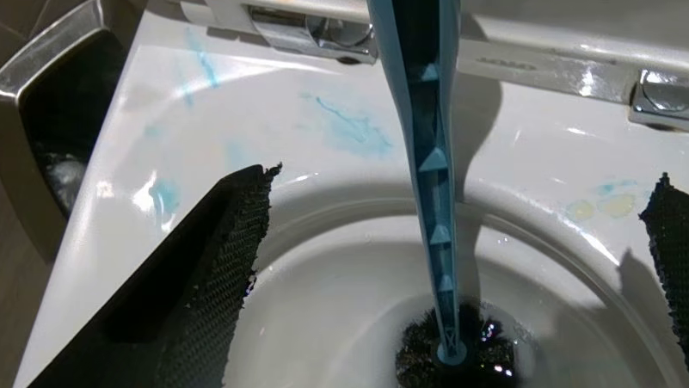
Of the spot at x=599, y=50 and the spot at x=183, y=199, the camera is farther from the spot at x=183, y=199.
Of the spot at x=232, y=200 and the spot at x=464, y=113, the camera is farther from the spot at x=464, y=113.
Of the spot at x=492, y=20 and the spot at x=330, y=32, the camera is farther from the spot at x=330, y=32.
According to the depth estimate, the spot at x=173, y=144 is 295 millimeters from the camera.
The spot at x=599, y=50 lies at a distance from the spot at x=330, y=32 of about 123 millimeters.
